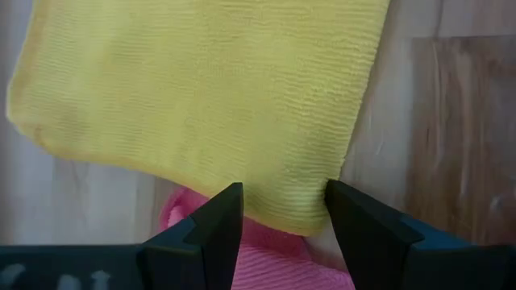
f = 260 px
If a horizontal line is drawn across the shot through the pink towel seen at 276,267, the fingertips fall above it.
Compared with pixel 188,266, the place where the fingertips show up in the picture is higher.
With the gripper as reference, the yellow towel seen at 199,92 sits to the left.
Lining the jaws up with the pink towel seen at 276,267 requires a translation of 0.3 cm to the left and 3.3 cm down.
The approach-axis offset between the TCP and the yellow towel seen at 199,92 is 3.5 cm.
